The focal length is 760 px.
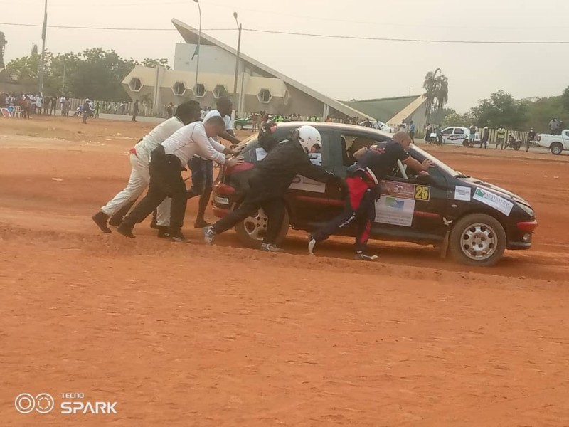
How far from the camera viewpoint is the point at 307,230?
9.63 meters

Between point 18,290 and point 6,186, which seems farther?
point 6,186

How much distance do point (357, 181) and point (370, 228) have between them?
668 mm

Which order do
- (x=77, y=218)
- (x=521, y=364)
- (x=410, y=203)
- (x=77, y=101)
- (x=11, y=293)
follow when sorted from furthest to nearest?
1. (x=77, y=101)
2. (x=77, y=218)
3. (x=410, y=203)
4. (x=11, y=293)
5. (x=521, y=364)

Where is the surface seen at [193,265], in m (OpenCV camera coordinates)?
(-0.97, 0.55, 8.00)

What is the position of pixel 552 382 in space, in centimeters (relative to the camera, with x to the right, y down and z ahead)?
(178, 112, 502)

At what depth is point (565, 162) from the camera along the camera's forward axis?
37094mm

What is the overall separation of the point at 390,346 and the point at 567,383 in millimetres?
1248

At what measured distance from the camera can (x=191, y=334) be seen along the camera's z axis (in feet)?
18.2

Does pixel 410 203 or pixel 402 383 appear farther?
pixel 410 203

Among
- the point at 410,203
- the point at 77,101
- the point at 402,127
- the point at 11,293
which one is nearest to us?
the point at 11,293

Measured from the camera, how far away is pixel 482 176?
23562 millimetres

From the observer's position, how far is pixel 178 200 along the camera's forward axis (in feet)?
30.2

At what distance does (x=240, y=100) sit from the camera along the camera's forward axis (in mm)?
74875

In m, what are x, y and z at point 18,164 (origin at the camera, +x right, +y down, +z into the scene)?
(-5.99, -1.10, 17.03)

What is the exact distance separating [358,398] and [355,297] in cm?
260

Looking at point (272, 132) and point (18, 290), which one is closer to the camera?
point (18, 290)

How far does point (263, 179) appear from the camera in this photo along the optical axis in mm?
9047

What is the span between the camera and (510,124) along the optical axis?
6656cm

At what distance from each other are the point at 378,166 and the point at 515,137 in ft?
160

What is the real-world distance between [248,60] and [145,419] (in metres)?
77.9

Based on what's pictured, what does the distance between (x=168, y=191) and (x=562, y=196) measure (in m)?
13.0

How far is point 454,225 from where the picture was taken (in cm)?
937
